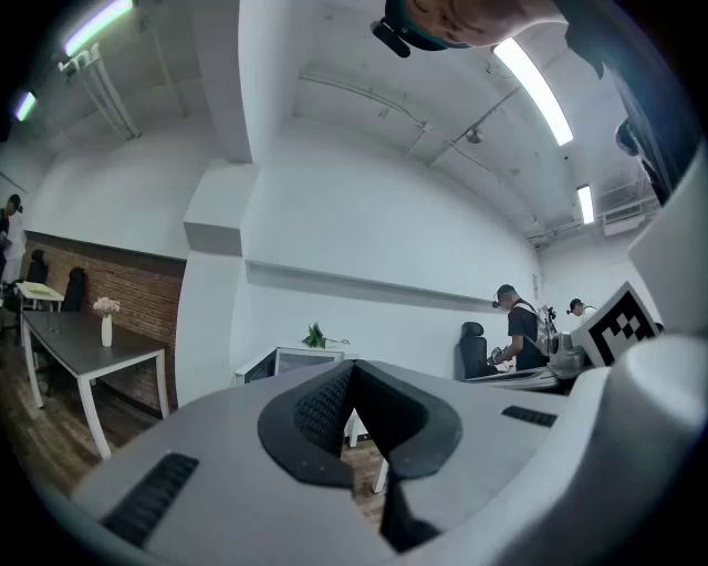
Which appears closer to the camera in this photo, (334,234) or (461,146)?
(334,234)

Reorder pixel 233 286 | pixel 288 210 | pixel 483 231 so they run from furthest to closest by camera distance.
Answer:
pixel 483 231, pixel 288 210, pixel 233 286

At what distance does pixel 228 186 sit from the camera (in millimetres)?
837

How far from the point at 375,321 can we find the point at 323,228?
2.795 ft

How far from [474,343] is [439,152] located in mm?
2283

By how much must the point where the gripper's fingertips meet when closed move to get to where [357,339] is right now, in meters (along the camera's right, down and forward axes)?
(0.021, 0.419, 1.182)

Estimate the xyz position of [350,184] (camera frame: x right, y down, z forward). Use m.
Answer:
(-0.036, -0.851, 1.337)

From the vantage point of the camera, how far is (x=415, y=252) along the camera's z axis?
4.680 feet

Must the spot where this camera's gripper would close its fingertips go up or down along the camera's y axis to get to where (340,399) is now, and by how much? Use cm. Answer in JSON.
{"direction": "down", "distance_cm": 1.8}

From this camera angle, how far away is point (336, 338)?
124.0 cm

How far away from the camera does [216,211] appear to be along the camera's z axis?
79.4 cm

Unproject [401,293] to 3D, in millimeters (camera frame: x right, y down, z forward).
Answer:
(428, 113, 1492)

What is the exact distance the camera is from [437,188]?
173.6 centimetres

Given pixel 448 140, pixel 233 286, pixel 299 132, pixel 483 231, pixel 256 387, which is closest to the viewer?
pixel 256 387

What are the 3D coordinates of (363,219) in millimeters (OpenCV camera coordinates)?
(75, -506, 1313)

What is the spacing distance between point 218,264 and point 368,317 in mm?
1167

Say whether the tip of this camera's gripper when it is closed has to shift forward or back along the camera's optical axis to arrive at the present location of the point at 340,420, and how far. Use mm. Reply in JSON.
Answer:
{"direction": "back", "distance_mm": 25}

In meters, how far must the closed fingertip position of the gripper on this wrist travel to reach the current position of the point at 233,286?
1.105

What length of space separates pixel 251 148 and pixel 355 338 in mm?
1578

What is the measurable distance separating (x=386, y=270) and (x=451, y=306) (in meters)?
0.973

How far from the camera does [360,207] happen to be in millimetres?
1324

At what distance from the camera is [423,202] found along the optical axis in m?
1.594

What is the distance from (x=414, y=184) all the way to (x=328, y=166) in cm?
93.9

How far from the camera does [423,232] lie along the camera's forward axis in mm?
1506

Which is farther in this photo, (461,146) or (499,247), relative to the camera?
(499,247)

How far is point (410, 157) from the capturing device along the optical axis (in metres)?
1.700

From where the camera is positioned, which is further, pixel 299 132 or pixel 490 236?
pixel 490 236
